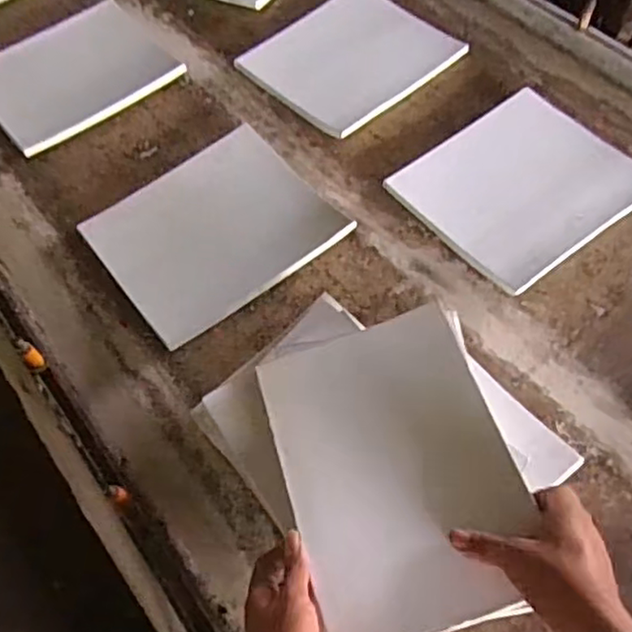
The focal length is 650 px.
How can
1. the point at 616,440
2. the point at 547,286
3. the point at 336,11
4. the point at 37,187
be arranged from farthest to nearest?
1. the point at 336,11
2. the point at 37,187
3. the point at 547,286
4. the point at 616,440

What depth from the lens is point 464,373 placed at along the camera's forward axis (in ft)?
1.983

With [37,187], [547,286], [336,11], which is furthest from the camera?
[336,11]

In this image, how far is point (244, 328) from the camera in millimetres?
759

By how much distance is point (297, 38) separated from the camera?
96.0cm

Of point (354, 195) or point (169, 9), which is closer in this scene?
point (354, 195)

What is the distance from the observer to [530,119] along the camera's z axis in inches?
33.28

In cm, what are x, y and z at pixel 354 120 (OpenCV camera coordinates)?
(5.2, -26.9, 89.3)

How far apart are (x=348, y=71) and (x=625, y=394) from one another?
560mm

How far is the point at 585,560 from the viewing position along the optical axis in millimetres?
484

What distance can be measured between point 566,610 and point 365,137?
624mm

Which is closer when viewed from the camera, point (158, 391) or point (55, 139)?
point (158, 391)

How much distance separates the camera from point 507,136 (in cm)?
84.0

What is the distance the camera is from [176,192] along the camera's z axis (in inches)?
31.53

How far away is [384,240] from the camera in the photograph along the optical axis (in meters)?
0.810

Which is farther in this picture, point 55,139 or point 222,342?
point 55,139

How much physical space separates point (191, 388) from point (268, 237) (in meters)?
0.208

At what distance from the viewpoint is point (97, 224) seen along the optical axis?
79.3cm

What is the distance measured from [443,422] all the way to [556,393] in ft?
0.603

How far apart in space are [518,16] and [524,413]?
2.101ft

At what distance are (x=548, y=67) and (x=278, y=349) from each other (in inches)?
23.60

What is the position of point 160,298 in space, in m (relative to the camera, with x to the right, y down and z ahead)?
(-0.182, -0.021, 0.751)

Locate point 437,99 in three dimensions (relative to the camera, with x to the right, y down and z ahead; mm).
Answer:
(169, -304, 917)
